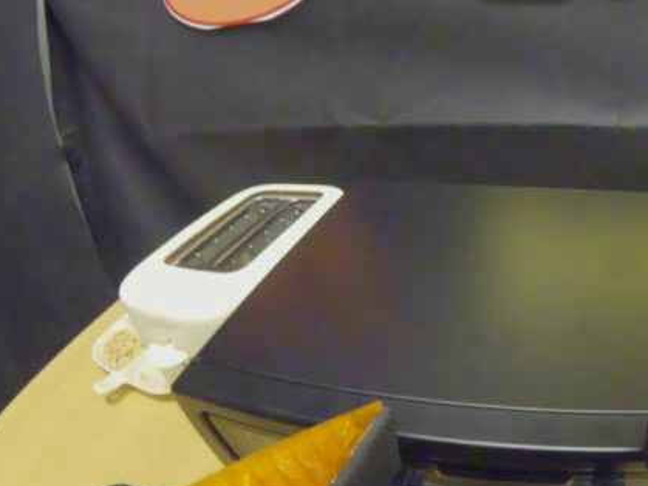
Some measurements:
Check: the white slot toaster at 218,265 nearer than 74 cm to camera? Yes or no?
yes
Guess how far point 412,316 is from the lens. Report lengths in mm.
around 207 mm
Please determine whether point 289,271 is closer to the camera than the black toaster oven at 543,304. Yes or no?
no
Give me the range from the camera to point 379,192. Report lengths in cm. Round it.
around 33 cm
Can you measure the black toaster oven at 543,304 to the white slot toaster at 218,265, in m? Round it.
around 0.22 m
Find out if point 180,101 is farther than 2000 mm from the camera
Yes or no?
no
